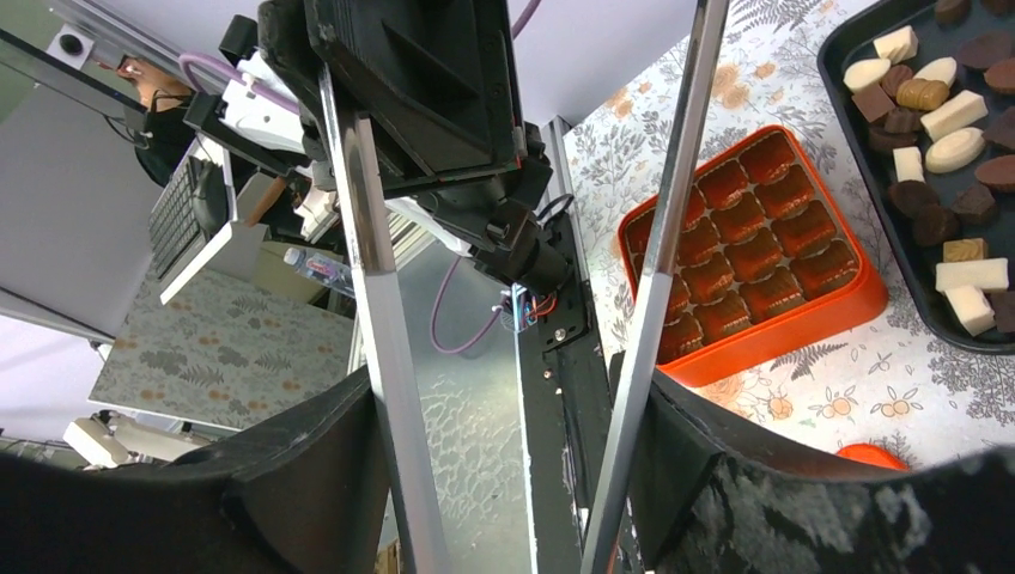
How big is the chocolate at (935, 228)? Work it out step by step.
True span ≈ 2.9 cm
Endpoints: (930, 204), (939, 243)
Apparent span = √((939 − 930)² + (243 − 204)²) = 40 px
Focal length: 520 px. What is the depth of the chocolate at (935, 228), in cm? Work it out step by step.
Depth = focal length × true span / apparent span = 520 × 2.9 / 40 = 37.7 cm
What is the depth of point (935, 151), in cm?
39.2
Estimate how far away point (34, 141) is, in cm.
179.7
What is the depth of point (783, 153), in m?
0.459
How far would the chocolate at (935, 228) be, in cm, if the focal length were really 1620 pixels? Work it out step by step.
Depth = focal length × true span / apparent span = 1620 × 2.9 / 40 = 117.5 cm
